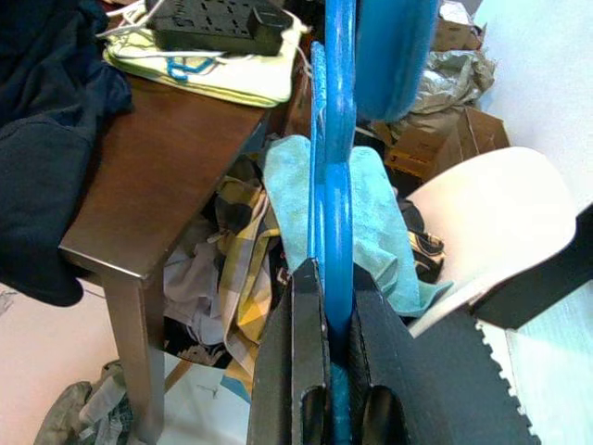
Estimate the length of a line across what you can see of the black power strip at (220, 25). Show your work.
Real size ≈ 19.0 cm
Edges: (149, 23), (286, 28)
Size in pixels = √((286 − 149)² + (28 − 23)²) = 137 px
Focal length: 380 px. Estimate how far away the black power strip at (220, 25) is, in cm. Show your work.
Depth = focal length × real size / size in pixels = 380 × 19.0 / 137 = 52.7 cm
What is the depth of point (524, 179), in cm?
50.6
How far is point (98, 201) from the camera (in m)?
0.348
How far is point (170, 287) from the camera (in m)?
0.560
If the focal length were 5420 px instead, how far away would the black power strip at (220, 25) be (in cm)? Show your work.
Depth = focal length × real size / size in pixels = 5420 × 19.0 / 137 = 751.7 cm
